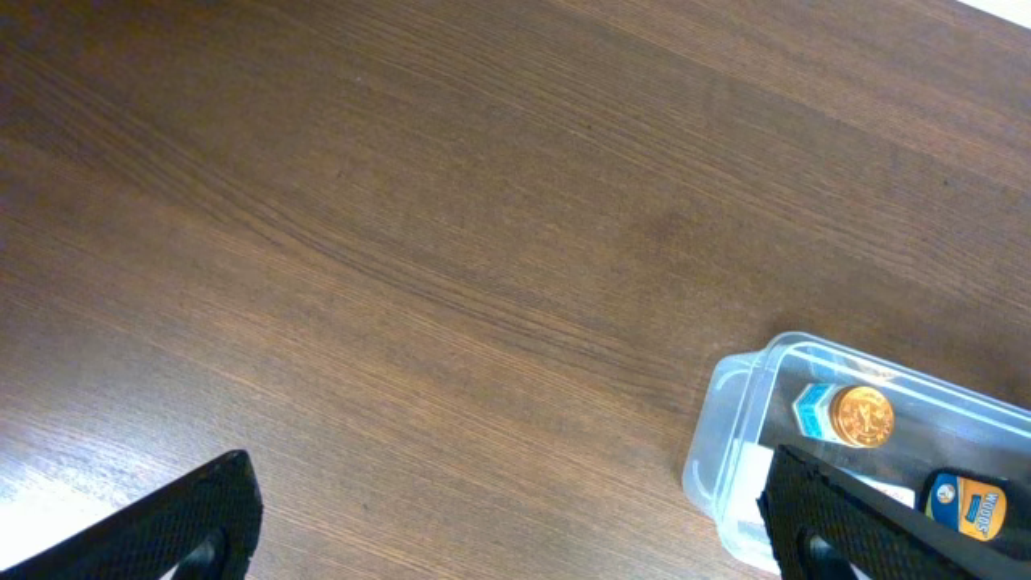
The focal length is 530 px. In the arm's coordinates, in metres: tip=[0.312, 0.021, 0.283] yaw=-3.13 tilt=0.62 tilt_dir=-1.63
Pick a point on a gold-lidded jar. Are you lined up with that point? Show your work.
Gold-lidded jar: pixel (861, 405)
Spot straight below the gripper: (497, 400)
Offset right in the image: about 0.238 m
Offset up in the image: about -0.001 m
Image right, in the arm's axes = (cos(yaw), sin(yaw)) = (cos(-3.13), sin(-3.13)) = (-1.000, -0.012)
Image up, in the arm's axes = (-sin(yaw), cos(yaw)) = (0.012, -1.000)
Move = offset right * image right + offset up * image up = 0.238 * (-1.000, -0.012) + (-0.001) * (0.012, -1.000) = (-0.238, -0.002) m
Target = tip + move = (0.312, 0.021) + (-0.238, -0.002) = (0.074, 0.019) m
Distance to move = sqrt((-0.238)^2 + (-0.002)^2) = 0.238 m
Lined up (within 0.02 m)? 0.238 >= 0.02, so no
